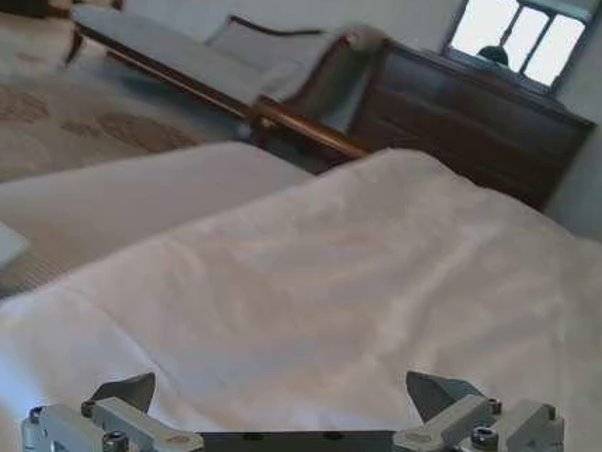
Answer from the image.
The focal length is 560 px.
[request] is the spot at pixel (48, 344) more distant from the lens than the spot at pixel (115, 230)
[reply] no
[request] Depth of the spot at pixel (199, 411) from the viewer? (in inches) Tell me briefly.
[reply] 15.9 inches from the camera.
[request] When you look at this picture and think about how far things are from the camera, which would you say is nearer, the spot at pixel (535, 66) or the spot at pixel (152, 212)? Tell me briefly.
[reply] The spot at pixel (152, 212).
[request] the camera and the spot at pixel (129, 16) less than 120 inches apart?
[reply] no
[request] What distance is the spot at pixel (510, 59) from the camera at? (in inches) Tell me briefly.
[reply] 131.3 inches from the camera.
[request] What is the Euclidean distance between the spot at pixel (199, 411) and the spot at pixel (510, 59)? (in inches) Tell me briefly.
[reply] Somewhere around 132.8 inches.
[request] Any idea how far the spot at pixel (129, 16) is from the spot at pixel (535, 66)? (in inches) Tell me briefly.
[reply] That's roughly 102.1 inches.
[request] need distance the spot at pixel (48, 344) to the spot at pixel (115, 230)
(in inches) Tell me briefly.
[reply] Just about 24.4 inches.
